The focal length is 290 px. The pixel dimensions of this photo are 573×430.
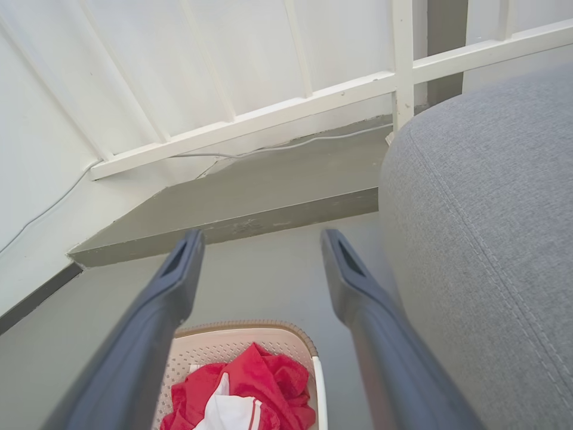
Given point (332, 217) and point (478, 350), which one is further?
point (332, 217)

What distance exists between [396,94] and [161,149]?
0.581 metres

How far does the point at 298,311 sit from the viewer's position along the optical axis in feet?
1.848

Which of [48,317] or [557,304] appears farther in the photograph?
[48,317]

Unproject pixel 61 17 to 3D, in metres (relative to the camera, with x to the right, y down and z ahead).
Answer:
(-0.539, -0.479, 0.625)

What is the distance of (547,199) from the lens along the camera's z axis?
217mm

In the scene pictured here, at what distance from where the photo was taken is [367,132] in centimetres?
83.6

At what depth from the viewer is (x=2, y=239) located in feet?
2.236

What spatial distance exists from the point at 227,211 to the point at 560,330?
657 millimetres

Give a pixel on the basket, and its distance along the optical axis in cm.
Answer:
(222,341), 44.5 cm

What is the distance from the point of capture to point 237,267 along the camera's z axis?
68.7 centimetres

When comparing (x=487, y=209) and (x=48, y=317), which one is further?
(x=48, y=317)

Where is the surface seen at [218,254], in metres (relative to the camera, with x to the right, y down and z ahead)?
(-0.176, 0.102, 0.740)

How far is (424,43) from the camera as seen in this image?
82.0 cm

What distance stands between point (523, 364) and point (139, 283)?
0.776 metres

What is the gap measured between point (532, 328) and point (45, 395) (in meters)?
0.831

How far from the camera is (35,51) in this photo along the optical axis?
60.1 centimetres

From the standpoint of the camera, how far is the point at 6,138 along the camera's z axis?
2.052 feet
